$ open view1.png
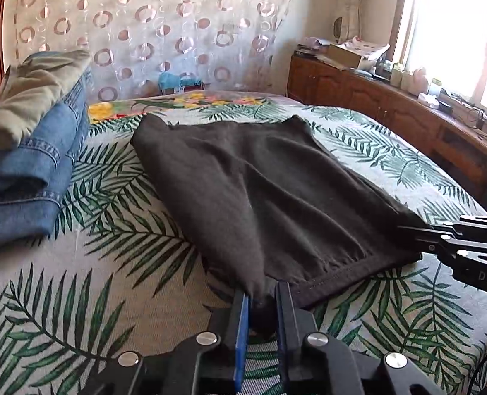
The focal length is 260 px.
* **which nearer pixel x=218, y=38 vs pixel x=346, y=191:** pixel x=346, y=191
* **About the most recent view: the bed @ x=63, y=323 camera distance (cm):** 11.4
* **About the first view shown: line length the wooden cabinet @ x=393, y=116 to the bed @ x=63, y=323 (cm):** 159.7
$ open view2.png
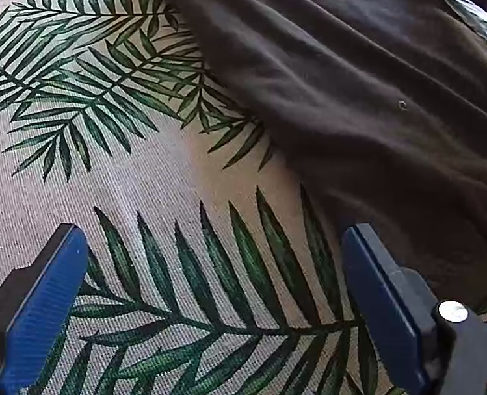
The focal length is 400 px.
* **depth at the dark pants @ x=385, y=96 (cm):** 16.7
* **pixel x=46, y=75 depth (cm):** 17.6
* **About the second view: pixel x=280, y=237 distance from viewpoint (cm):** 14.1
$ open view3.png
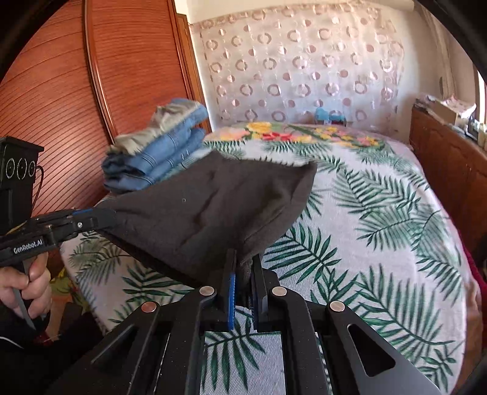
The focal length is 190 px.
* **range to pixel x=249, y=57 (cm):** 154.2
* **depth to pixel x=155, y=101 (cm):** 92.1
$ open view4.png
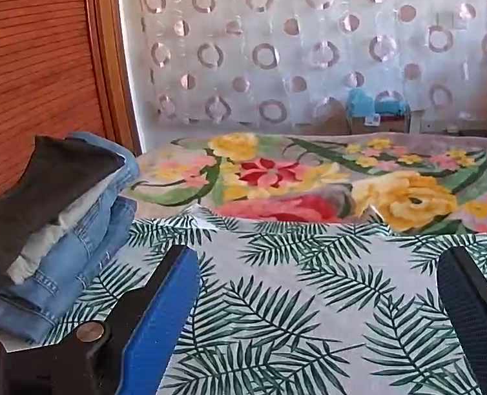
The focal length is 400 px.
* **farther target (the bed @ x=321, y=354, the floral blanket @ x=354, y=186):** floral blanket
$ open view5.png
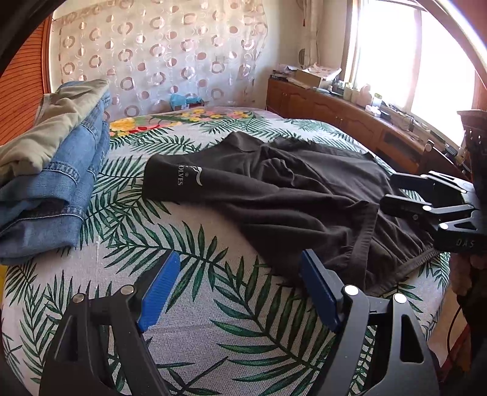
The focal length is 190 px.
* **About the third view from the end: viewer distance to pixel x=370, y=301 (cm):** 12.4
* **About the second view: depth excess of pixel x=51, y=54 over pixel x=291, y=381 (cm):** 7.2
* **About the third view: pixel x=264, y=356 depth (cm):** 11.1
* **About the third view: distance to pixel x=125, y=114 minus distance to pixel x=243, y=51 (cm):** -74.4
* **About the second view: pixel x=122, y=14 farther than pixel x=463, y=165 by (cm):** 6.3
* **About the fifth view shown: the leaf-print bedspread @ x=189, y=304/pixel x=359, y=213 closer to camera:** leaf-print bedspread @ x=189, y=304
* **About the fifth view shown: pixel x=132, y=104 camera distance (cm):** 145.8
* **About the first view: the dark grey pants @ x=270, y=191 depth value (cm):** 19.2
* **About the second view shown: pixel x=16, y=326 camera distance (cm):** 6.9
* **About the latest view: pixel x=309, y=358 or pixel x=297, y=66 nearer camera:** pixel x=309, y=358
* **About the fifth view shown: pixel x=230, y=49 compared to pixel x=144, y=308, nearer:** pixel x=144, y=308
